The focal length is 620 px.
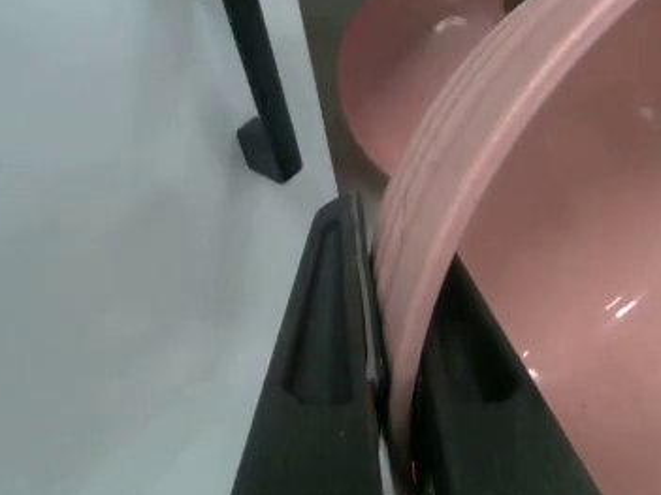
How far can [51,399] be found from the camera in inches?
8.21

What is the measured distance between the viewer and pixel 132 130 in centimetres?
18.1

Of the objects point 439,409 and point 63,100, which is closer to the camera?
point 439,409

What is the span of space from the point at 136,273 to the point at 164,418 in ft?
0.277

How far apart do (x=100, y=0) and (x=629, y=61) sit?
0.407ft

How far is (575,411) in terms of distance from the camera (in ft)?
0.518

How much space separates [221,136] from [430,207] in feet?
0.457

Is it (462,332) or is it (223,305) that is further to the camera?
(223,305)

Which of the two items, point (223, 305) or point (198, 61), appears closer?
point (198, 61)

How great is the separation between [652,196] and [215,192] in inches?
5.47

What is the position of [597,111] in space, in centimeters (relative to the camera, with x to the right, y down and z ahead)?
(5.6, -2.8, 13.0)

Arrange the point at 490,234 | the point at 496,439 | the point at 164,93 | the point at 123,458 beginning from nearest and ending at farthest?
the point at 496,439
the point at 490,234
the point at 164,93
the point at 123,458

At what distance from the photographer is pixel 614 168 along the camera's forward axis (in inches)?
5.51

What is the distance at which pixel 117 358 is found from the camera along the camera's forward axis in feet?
0.733

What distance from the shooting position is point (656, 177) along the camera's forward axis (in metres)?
0.143

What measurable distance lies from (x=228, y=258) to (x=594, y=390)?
0.142 meters

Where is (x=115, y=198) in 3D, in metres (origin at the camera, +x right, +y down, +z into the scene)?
(-0.065, -0.015, 0.188)

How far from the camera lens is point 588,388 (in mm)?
158

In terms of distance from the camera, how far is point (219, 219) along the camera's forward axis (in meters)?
0.229

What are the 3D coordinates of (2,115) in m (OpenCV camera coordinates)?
(-0.080, -0.032, 0.150)

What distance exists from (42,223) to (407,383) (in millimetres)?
132

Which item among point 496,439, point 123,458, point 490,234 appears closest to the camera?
point 496,439

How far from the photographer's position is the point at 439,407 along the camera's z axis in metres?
0.074
